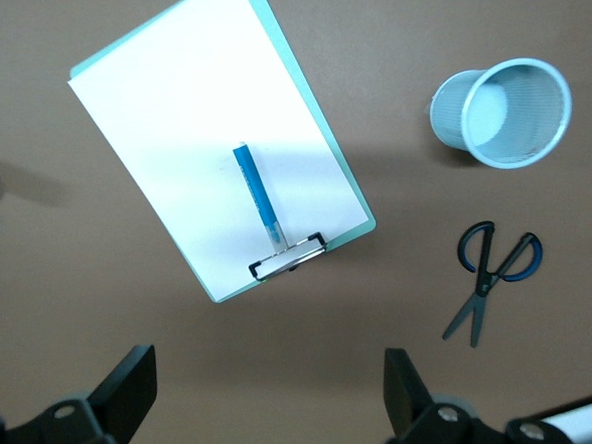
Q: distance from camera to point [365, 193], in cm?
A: 44 cm.
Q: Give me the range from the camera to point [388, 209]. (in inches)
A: 18 in.
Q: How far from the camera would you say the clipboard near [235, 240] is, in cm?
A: 46 cm.
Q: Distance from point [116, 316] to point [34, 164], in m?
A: 0.21 m.
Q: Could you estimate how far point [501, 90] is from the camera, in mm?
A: 396 mm.
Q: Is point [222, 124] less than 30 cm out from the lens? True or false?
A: False.
